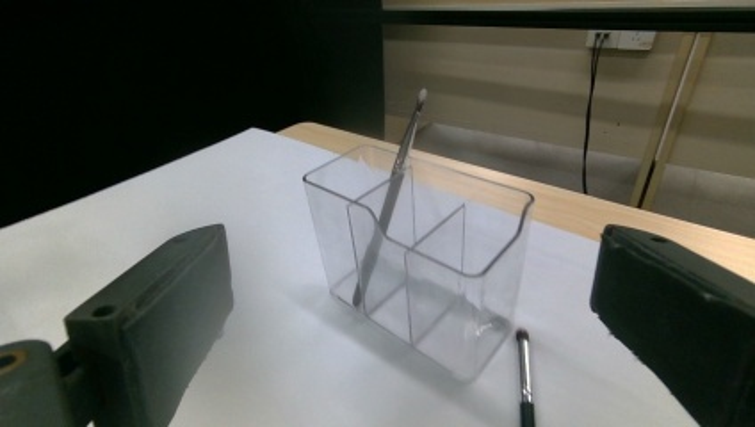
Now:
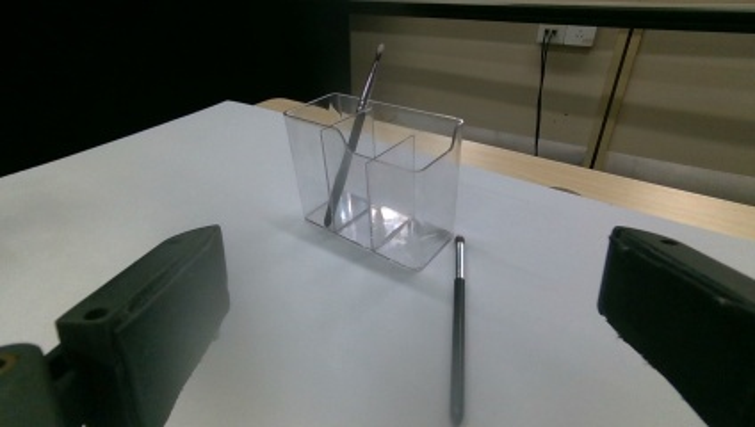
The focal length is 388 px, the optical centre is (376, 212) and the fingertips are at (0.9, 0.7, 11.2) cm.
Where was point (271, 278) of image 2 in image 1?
[288, 381]
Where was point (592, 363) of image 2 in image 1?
out of view
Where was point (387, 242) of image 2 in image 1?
[429, 335]
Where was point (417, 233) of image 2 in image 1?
[468, 324]
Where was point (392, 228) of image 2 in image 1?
[435, 314]
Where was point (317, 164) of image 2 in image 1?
[343, 235]
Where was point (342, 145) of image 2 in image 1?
[372, 222]
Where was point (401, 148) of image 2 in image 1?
[449, 229]
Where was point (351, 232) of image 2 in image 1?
[385, 316]
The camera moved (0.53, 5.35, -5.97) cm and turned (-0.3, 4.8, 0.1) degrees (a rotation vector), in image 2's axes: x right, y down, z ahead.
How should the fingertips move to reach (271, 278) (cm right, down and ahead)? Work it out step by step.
Same point in image 1: (288, 381)
Lens distortion: small
With the camera's turn undone = (288, 381) rotated by (0.3, -4.8, -0.1) degrees = (254, 383)
Shift in y = 383 − 278 = 105 px
Pixels from centre = 383 − 212 = 171 px
Depth = (focal length × move down − pixels from centre × move ahead) / shift = (388 × 5.35 − 171 × (-5.97)) / 105 = (2075.8 − (-1020.87)) / 105 = 3096.67 / 105 = 29.5 cm
Right of the camera = (x − centre x) × depth / focal length = (271 − 376) × 29.5 / 388 = -8.0 cm
Down from the camera = (y − centre y) × depth / focal length = (278 − 212) × 29.5 / 388 = 5.0 cm
Offset = (right, down, depth) − fingertips = (-8.0, 5.0, 29.5) − (0.9, 0.7, 11.2) = (-8.9, 4.3, 18.3) cm
Between the fingers? no
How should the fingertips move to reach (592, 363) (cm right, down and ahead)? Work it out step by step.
Same point in image 1: out of view, so can't triangulate
Depth by eye ≈ 21.9 cm
Right of the camera = (x − centre x) × depth / focal length = (592 − 376) × 21.9 / 388 = 12.2 cm
Down from the camera = (y − centre y) × depth / focal length = (363 − 212) × 21.9 / 388 = 8.5 cm
Offset = (right, down, depth) − fingertips = (12.2, 8.5, 21.9) − (0.9, 0.7, 11.2) = (11.3, 7.8, 10.7) cm
Between the fingers? no
